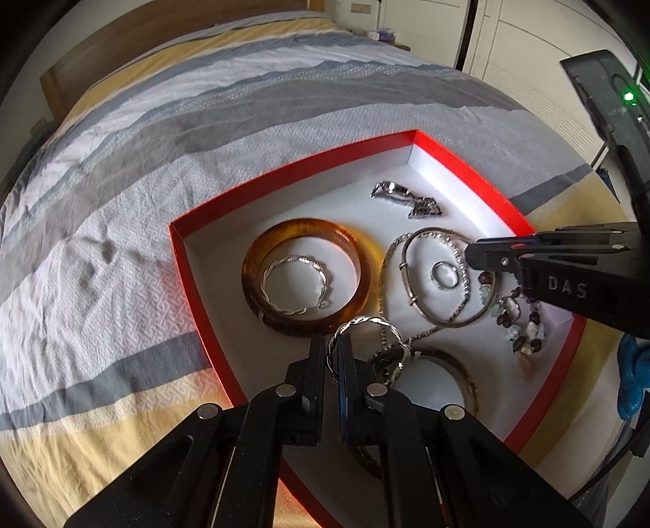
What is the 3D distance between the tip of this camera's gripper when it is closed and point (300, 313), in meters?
0.023

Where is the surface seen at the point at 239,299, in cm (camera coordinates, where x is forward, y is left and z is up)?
(13.9, 5.3, -1.3)

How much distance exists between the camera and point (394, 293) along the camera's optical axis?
0.481ft

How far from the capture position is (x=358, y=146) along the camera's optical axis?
16.4 cm

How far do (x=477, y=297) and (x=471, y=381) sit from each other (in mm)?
56

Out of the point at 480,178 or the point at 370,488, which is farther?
the point at 480,178

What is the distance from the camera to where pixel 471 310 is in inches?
5.61

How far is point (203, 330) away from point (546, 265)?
0.483ft

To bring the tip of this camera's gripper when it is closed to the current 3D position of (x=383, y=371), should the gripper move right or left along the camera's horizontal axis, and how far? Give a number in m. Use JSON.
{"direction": "right", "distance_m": 0.028}

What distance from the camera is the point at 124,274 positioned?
0.142 metres

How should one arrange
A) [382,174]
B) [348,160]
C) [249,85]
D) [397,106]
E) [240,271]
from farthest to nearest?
[249,85] > [397,106] > [382,174] > [348,160] > [240,271]

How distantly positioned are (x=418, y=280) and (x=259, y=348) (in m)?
0.103

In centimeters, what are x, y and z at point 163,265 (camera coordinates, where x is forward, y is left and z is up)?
(14.6, 11.6, 0.8)

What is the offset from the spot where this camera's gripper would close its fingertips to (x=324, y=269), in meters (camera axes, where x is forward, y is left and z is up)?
(0.021, 0.004, 0.039)

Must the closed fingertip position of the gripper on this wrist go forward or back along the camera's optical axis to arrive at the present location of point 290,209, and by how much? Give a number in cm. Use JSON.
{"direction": "forward", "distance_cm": 4.0}

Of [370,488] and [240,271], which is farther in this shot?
[240,271]

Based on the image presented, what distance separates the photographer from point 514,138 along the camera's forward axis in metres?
0.263

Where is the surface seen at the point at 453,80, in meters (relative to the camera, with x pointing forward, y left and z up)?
(0.382, -0.276, 0.441)

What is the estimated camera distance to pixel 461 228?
0.572 feet

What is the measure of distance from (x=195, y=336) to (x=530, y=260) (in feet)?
0.565

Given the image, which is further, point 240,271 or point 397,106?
point 397,106

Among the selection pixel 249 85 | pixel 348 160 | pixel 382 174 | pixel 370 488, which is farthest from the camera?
pixel 249 85

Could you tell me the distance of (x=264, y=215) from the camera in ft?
0.529

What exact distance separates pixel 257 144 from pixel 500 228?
0.741 feet

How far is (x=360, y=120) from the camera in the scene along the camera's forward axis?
23.3cm

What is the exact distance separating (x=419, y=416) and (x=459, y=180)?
177mm

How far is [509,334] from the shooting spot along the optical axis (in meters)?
0.130
